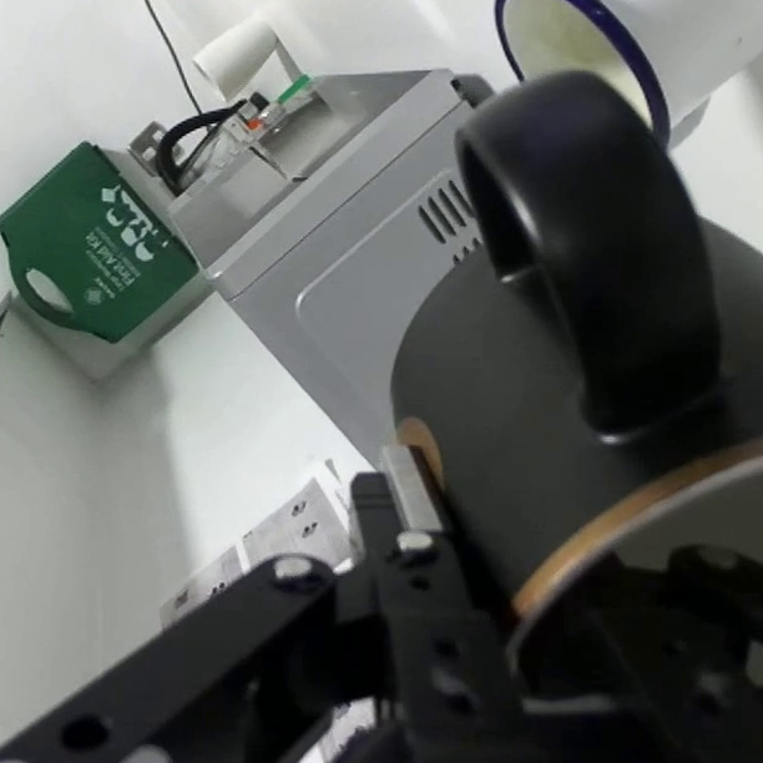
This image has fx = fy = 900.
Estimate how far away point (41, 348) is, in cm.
142.8
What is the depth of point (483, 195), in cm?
14.6
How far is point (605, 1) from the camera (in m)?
0.299
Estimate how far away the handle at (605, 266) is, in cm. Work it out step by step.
Physical size: about 4.8 cm
Endpoints: (527, 84), (668, 412)
Apparent size = sqrt((668 - 527)^2 + (412 - 84)^2) = 357 px
Depth = focal length * physical size / apparent size = 900 * 4.8 / 357 = 12.1 cm
